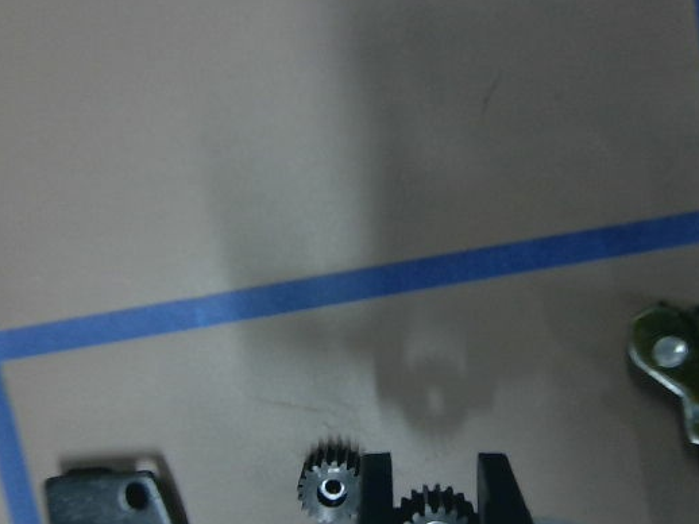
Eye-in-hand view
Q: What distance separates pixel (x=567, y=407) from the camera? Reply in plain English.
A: From the lens, pixel (x=567, y=407) is about 195 millimeters away.
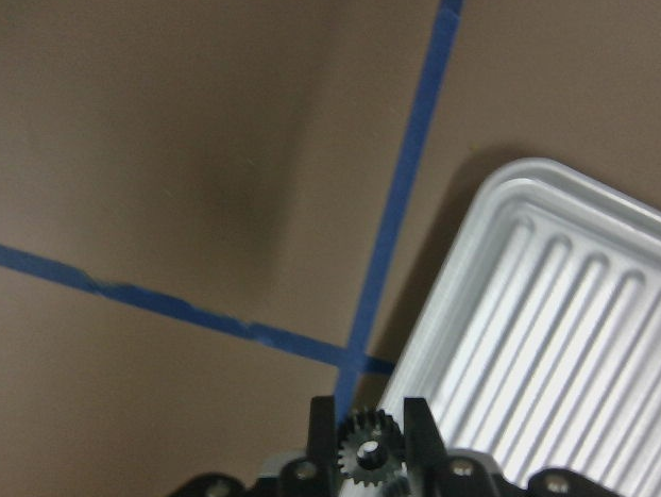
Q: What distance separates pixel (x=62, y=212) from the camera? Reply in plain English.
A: From the lens, pixel (x=62, y=212) is about 228 millimeters away.
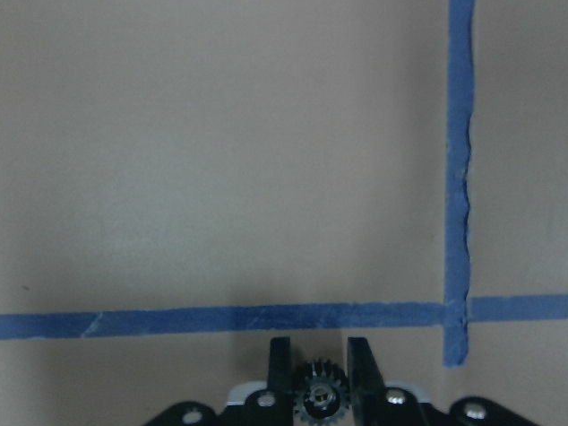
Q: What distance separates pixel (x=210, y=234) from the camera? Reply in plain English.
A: From the lens, pixel (x=210, y=234) is about 158 millimeters away.
